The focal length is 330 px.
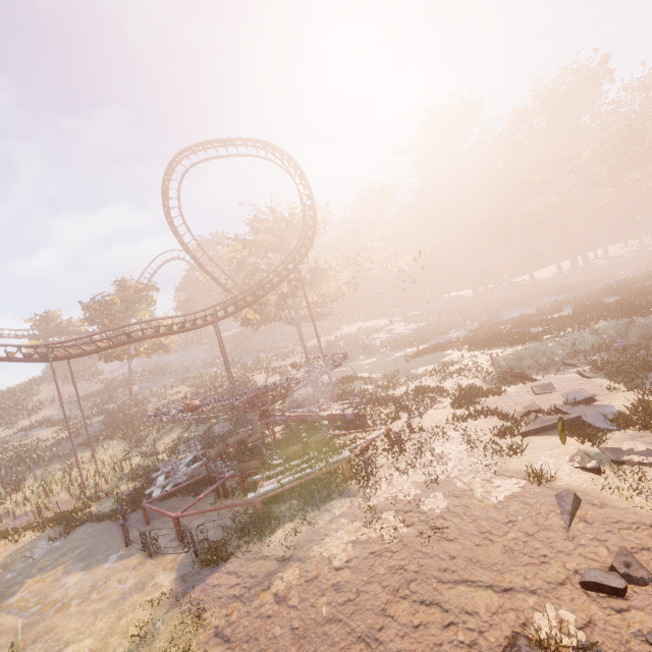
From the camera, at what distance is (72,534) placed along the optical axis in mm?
14430

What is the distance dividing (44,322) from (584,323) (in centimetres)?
7502

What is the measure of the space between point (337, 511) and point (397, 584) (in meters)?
3.26

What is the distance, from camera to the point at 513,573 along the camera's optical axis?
6.40 meters

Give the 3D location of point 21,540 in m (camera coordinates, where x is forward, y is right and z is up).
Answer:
(15.51, -14.47, -10.20)

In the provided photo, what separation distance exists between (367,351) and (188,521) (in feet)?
104

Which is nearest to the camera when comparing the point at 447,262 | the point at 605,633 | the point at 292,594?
the point at 605,633

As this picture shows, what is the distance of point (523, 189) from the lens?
54.7 m

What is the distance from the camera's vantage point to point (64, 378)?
5825 cm

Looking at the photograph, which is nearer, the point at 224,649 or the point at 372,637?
the point at 372,637

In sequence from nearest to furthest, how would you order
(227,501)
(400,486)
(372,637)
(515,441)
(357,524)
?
1. (372,637)
2. (357,524)
3. (400,486)
4. (515,441)
5. (227,501)

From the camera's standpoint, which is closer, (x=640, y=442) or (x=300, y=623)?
(x=300, y=623)

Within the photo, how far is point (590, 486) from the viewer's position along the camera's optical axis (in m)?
8.18

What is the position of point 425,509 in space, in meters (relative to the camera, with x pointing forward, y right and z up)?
(8.59, 2.62, -4.84)

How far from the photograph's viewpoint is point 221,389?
38656 mm

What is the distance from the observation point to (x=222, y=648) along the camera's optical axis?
6340 mm

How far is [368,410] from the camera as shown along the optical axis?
19938mm

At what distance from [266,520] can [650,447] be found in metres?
11.1

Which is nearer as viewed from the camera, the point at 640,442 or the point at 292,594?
the point at 292,594

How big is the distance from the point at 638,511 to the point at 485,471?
3.53 meters

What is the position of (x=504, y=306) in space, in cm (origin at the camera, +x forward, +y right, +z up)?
(5091, 2792, 310)

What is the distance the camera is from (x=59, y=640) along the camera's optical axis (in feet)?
25.8

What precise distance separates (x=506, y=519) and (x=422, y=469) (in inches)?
123
